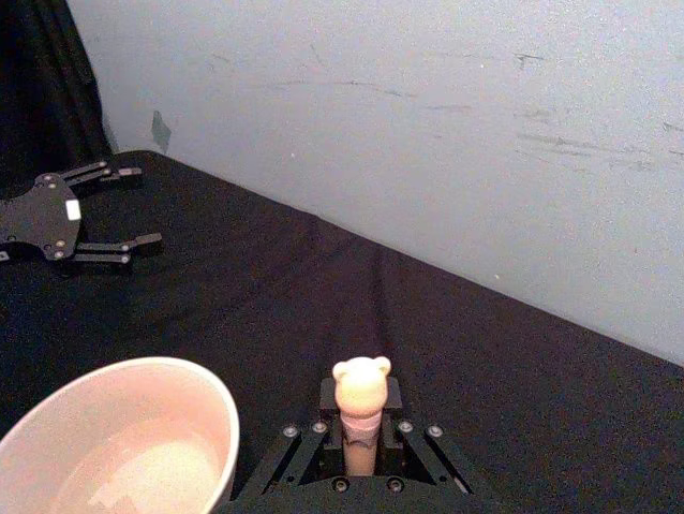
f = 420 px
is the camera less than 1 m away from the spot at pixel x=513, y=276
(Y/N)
Y
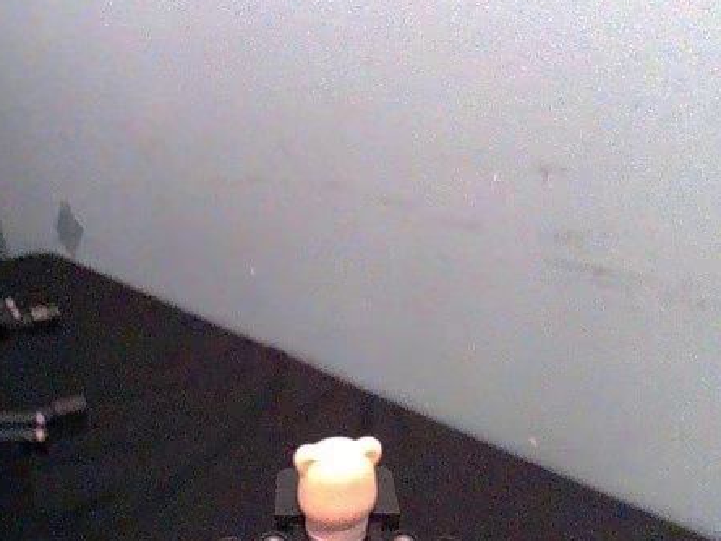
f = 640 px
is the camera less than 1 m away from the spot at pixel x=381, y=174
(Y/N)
Y
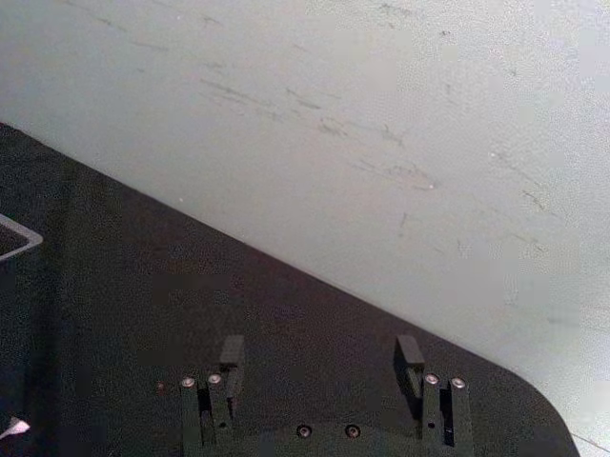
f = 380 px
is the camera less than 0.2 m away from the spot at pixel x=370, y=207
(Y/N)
N
